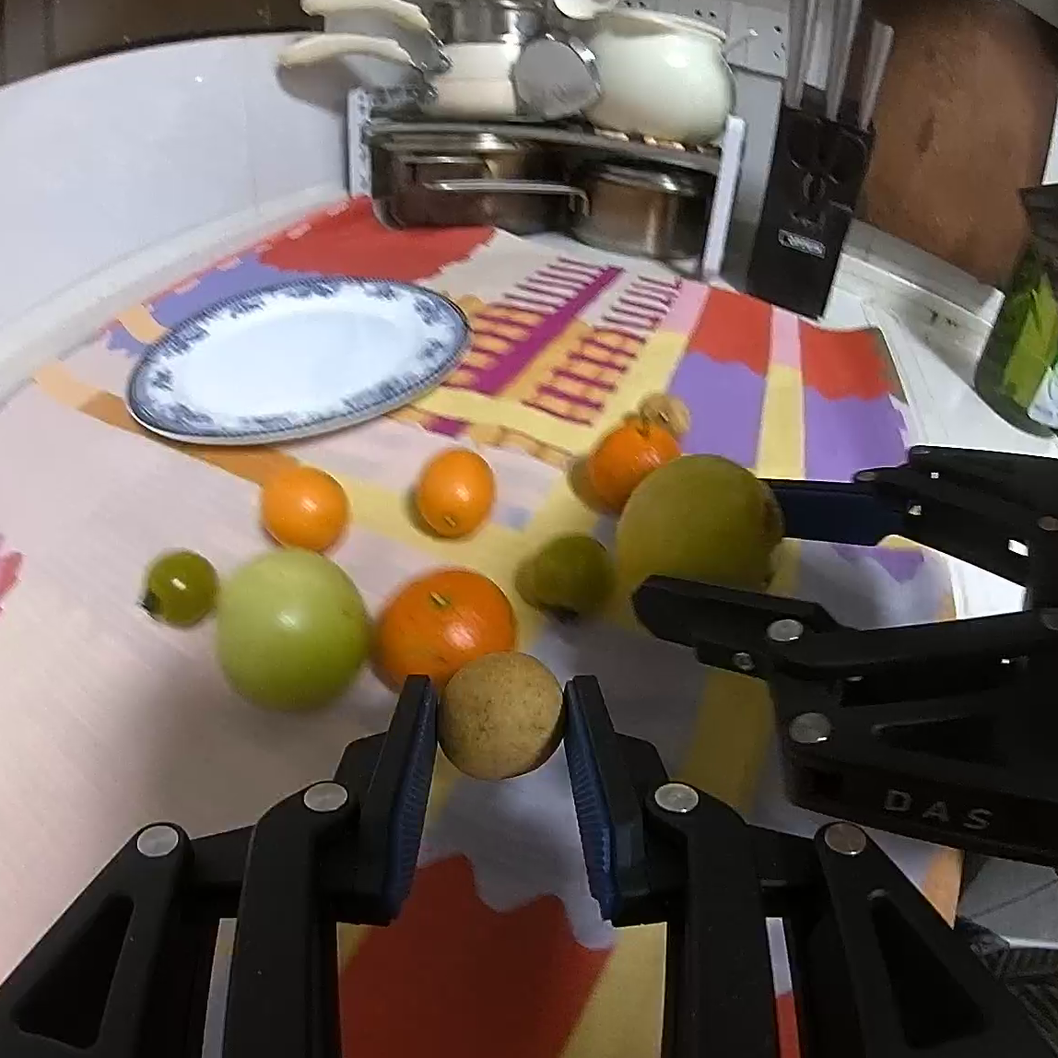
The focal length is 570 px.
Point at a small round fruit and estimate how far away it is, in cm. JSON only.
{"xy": [499, 729], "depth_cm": 10.7}
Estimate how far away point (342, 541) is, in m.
0.221
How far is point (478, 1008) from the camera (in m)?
0.109
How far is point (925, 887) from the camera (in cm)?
11.4
